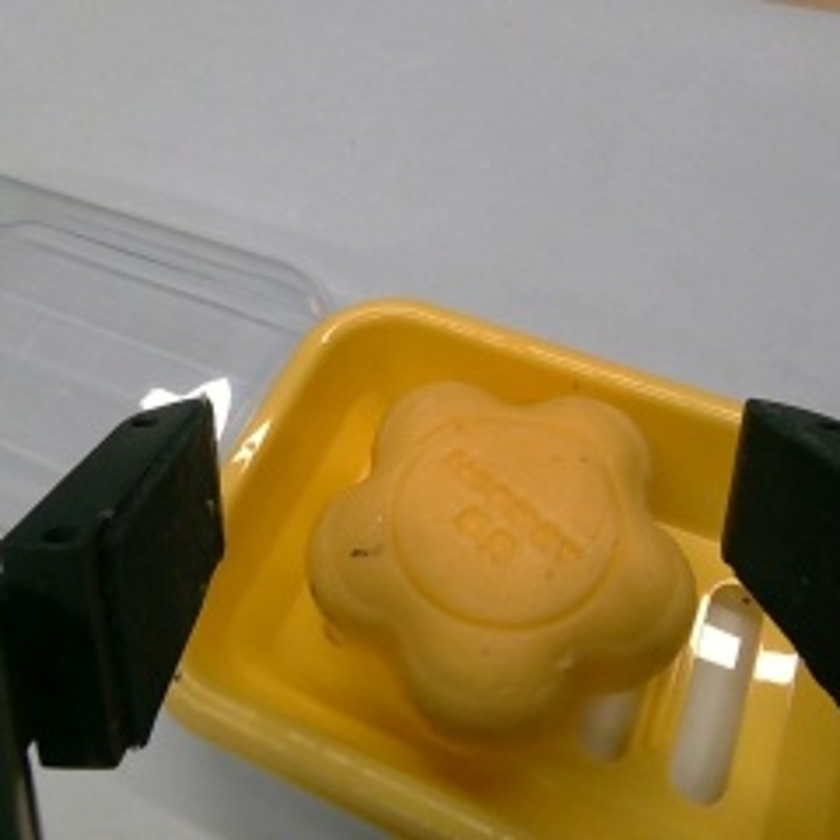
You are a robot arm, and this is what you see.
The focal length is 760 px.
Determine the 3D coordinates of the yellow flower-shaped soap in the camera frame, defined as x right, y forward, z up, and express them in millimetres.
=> (14, 119, -23)
